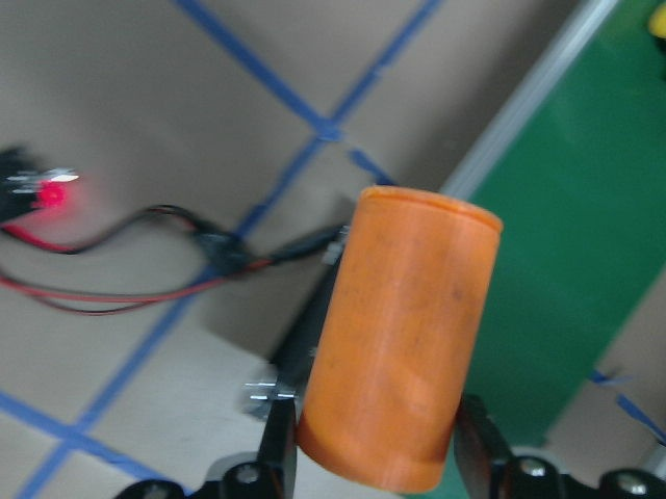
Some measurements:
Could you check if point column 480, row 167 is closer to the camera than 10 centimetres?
Nope
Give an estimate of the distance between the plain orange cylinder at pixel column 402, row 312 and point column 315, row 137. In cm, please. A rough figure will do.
Somewhere around 20 centimetres.
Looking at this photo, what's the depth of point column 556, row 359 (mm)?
I'd say 300 millimetres.
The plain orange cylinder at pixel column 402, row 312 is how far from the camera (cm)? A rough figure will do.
13 centimetres, roughly.
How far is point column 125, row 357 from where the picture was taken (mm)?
295 millimetres, roughly.
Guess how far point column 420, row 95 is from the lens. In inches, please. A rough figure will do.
Estimated at 13 inches.
